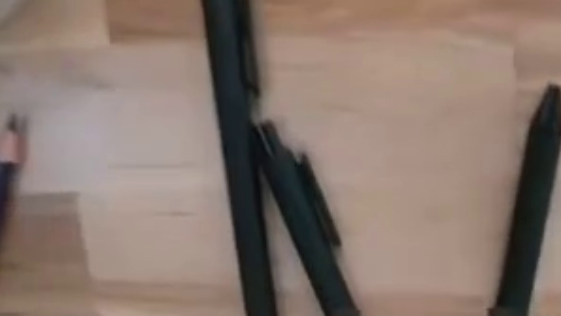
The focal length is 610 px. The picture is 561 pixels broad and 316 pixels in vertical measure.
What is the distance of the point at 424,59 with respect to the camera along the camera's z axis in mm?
174

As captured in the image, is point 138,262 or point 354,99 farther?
point 138,262

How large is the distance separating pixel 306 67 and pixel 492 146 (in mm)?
59

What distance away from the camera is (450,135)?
6.91 inches

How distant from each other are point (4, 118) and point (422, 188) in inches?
5.23

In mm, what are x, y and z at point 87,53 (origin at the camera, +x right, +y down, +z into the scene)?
(-57, -30, 199)

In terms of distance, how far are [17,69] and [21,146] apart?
0.079 feet

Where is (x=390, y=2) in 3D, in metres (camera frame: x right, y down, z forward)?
(0.031, -0.043, 0.175)

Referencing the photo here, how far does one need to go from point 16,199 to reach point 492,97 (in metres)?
0.155

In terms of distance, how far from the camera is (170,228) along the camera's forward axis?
201 mm

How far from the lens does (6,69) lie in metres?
0.206

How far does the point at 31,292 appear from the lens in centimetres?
21.8

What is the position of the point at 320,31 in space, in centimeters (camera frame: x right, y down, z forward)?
(1.2, -3.6, 18.1)

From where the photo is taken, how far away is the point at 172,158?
19.8 cm

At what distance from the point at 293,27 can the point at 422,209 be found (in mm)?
65

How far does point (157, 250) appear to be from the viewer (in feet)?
0.669

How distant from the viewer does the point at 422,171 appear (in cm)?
17.9

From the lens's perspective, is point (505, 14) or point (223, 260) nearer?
point (505, 14)

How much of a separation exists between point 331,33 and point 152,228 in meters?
0.084

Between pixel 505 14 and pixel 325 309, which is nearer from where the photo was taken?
pixel 505 14

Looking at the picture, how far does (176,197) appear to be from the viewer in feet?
0.654
